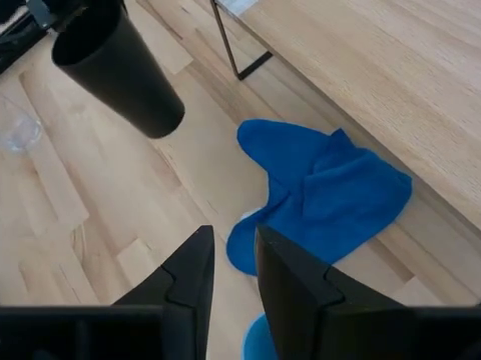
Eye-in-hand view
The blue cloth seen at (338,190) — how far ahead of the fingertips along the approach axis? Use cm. The blue cloth seen at (338,190): 24.3 centimetres.
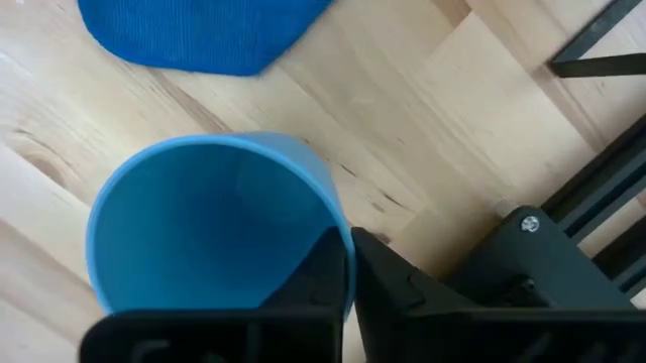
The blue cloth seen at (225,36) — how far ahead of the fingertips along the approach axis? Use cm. The blue cloth seen at (225,36): 8.7 centimetres.
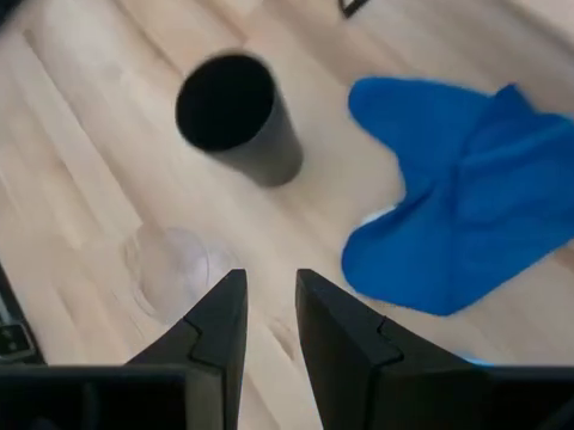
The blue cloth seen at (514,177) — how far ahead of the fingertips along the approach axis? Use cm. The blue cloth seen at (514,177): 19.1 centimetres.
